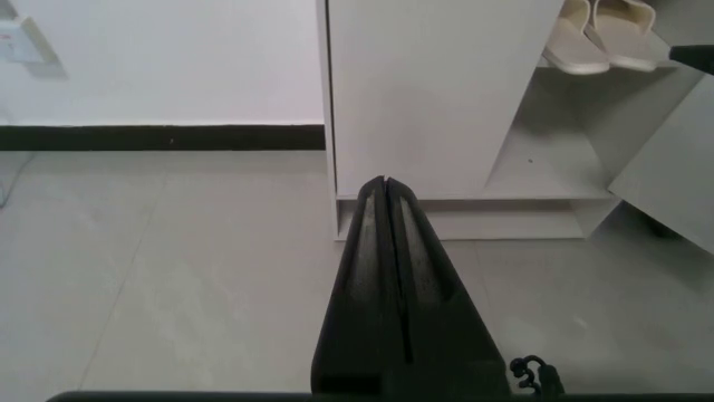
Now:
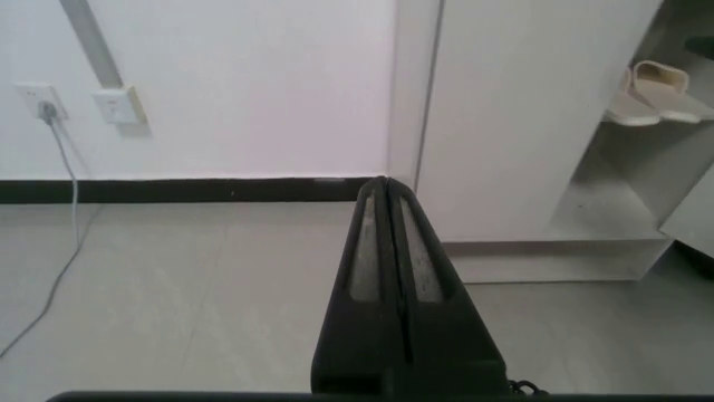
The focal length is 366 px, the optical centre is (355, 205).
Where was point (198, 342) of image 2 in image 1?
[123, 297]
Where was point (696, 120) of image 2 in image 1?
[651, 67]
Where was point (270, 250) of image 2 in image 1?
[206, 203]
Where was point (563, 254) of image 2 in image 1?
[512, 210]
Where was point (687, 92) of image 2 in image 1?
[654, 31]
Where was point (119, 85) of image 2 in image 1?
[13, 16]
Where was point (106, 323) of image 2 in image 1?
[31, 277]
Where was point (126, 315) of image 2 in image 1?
[52, 269]
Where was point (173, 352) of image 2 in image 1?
[98, 307]
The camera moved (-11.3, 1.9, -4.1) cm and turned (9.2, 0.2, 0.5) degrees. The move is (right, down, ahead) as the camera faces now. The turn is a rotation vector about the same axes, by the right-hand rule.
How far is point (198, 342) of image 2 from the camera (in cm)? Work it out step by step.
Match in image 1: (123, 297)
Lens distortion: small
Corrected for the turn = (123, 297) rotated by (-9.2, -0.2, -0.5) degrees = (109, 365)
Shift in x = 109 − 198 = -89 px
Pixels from centre = 109 − 355 = -246 px
Depth = (focal length × move right − pixels from centre × move ahead) ÷ shift = (366 × (-11.3) − (-246) × (-4.1)) ÷ (-89) = (-4135.8 − 1008.6) ÷ (-89) = -5144.4 ÷ (-89) = 57.8 cm
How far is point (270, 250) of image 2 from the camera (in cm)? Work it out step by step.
Match in image 1: (206, 203)
Lens distortion: small
Corrected for the turn = (206, 203) rotated by (-9.2, -0.2, -0.5) degrees = (203, 264)
Shift in x = 203 − 270 = -67 px
Pixels from centre = 203 − 355 = -152 px
Depth = (focal length × move right − pixels from centre × move ahead) ÷ shift = (366 × (-11.3) − (-152) × (-4.1)) ÷ (-67) = (-4135.8 − 623.2) ÷ (-67) = -4759 ÷ (-67) = 71.0 cm
